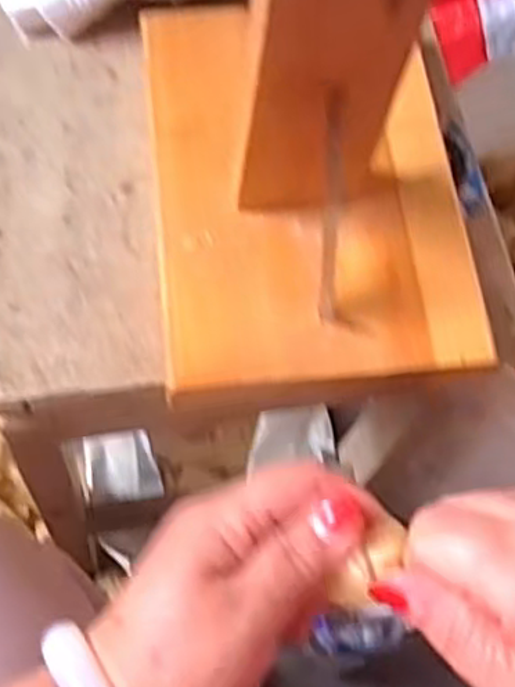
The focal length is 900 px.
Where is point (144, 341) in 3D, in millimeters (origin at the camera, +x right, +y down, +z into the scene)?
(-52, -1, 411)

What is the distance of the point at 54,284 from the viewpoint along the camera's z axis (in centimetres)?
41.9

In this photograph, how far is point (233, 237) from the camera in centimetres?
40.8

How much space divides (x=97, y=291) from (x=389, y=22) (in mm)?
180

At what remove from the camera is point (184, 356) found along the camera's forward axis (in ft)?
1.255

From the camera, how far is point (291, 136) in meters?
0.366

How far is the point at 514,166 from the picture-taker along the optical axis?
0.738 m

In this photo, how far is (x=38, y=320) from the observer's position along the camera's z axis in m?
0.410

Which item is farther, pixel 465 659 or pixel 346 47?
pixel 346 47

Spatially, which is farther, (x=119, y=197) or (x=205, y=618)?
(x=119, y=197)

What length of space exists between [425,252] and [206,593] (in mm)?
193

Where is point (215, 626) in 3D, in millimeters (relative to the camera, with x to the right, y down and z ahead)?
(-14, 92, 292)

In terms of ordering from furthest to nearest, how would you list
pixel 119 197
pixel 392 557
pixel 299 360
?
pixel 119 197 → pixel 299 360 → pixel 392 557

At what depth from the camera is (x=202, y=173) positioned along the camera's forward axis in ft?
1.381

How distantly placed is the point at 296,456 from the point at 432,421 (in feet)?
0.486

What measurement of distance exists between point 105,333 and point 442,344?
14.9 centimetres

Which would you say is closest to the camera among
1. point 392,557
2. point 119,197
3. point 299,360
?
point 392,557

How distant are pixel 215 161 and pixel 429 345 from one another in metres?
0.130

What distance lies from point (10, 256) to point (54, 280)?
26 millimetres

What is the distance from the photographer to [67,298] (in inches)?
16.39

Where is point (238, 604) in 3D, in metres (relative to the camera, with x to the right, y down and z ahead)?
(-0.007, 0.085, 0.296)

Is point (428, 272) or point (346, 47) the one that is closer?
point (346, 47)

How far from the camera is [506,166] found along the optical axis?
73.7cm
